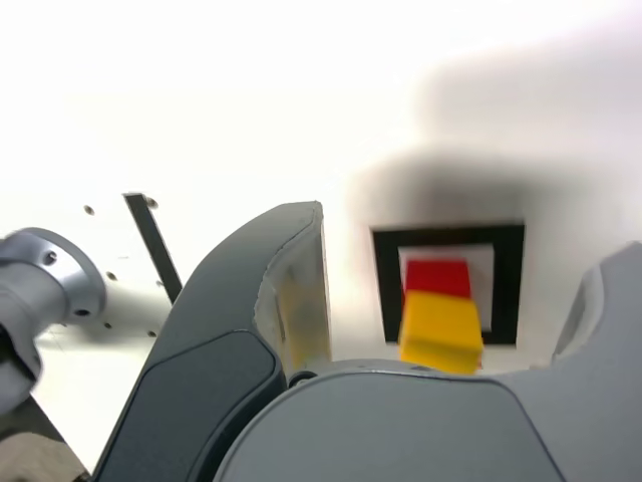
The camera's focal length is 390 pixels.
[request] Is the yellow cube at (440, 329) more in the foreground than the red cube at (438, 277)? Yes or no?
[reply] Yes
[request] How far is the surface at (461, 258) from where the picture was taken? No need to be exact. Use a full sentence.
[reply] The camera is separated from the surface at (461, 258) by 27 cm.
[request] How far is the surface at (500, 355) from me, looking through this camera? No need to be exact. Use a full sentence.
[reply] The surface at (500, 355) lies at roughly 30 cm from the camera.
[request] The surface at (134, 212) closer than 20 cm to the lens? Yes or no?
[reply] No
[request] Can you tell how far the surface at (226, 63) is from the camera? No need to be exact. Use a full sentence.
[reply] As far as I can tell, the surface at (226, 63) is 24 cm from the camera.
[request] Tell me the distance between the red cube at (438, 277) and the yellow cube at (440, 329). No need to be exact. Use a full sentence.
[reply] The actual distance between the red cube at (438, 277) and the yellow cube at (440, 329) is close to 5 cm.
